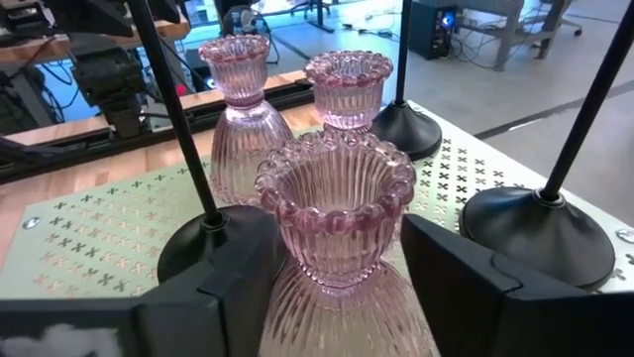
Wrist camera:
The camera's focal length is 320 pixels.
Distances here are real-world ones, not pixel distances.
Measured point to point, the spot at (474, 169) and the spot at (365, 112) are 119 mm apart.
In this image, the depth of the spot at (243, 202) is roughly 202 mm.
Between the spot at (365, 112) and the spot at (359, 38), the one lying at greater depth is the spot at (359, 38).
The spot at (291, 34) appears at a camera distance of 4189 mm.
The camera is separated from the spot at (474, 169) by 217 mm.
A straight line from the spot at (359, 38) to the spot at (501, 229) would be 4036 mm long.
